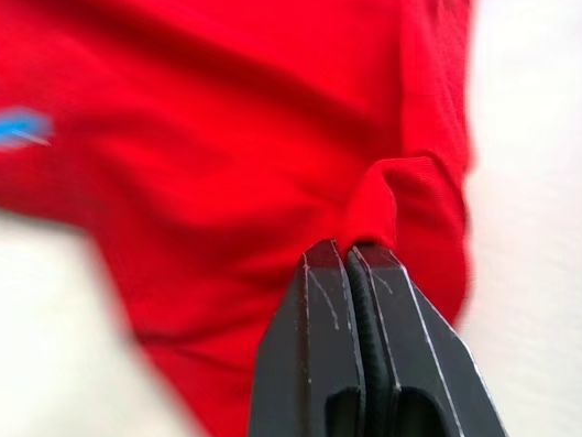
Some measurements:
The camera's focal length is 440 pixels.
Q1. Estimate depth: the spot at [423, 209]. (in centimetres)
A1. 11.8 centimeters

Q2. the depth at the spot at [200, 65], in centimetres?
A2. 17.0 centimeters

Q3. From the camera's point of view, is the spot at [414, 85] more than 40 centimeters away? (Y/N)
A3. N

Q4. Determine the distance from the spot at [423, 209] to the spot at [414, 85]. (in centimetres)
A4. 5.3 centimeters

